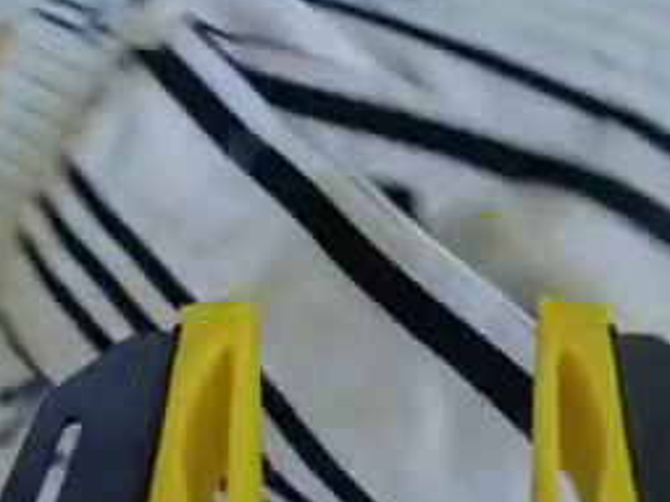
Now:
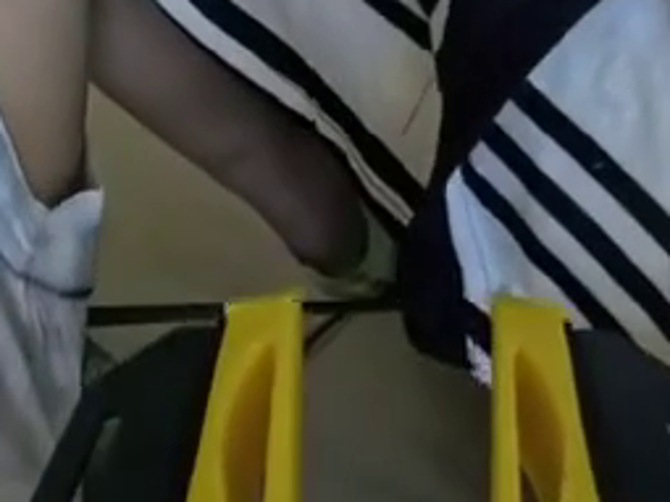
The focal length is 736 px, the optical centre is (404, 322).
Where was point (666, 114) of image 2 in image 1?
out of view
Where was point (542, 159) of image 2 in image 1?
out of view
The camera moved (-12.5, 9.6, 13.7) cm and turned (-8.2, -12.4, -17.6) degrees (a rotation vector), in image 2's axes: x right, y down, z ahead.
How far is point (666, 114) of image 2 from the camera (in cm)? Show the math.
In image 1: out of view, so can't triangulate
Depth ≈ 16.7 cm
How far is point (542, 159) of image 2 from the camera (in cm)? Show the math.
In image 1: out of view, so can't triangulate
Depth ≈ 18.8 cm
